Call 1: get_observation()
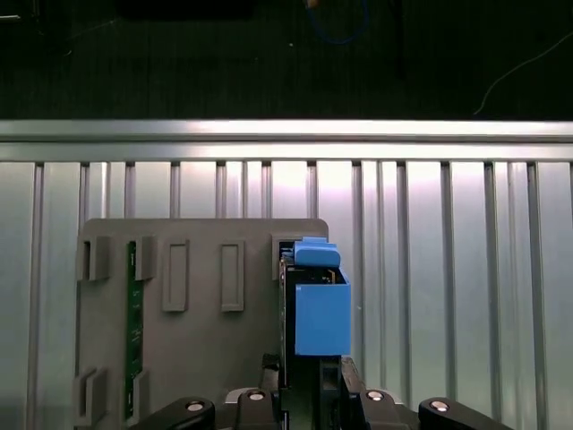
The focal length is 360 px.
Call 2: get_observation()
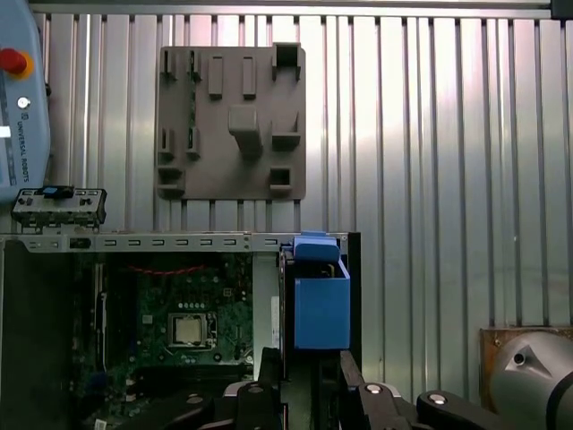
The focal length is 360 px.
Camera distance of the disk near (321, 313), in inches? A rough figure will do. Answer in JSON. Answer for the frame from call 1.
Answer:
{"result_in": 5}
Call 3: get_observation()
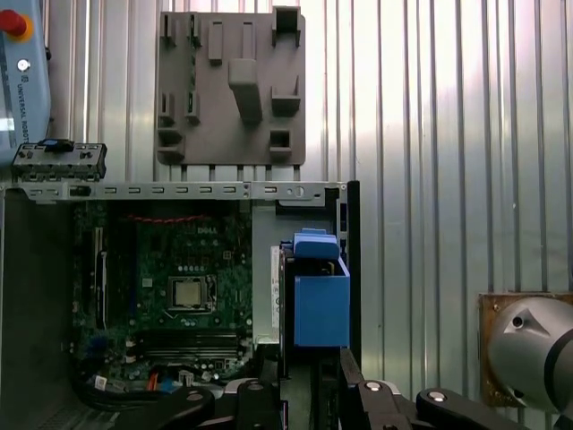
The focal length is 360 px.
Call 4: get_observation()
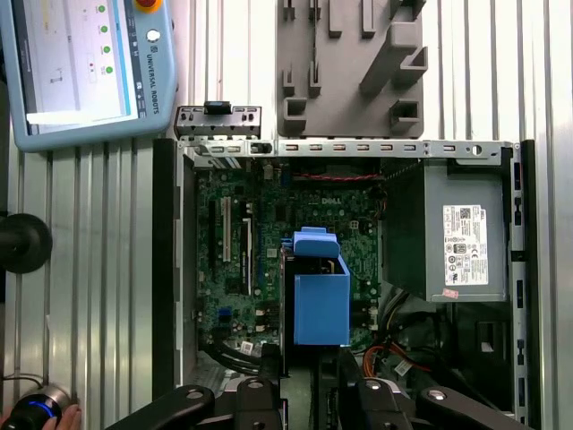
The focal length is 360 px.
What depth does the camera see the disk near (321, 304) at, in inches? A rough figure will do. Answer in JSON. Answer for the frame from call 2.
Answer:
{"result_in": 5}
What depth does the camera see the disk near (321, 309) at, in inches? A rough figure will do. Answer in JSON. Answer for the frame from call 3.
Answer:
{"result_in": 5}
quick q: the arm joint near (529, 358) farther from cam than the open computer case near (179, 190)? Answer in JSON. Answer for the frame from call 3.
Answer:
{"result": true}
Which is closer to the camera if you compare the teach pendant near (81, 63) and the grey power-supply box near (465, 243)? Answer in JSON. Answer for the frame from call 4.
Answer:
{"result": "grey power-supply box"}
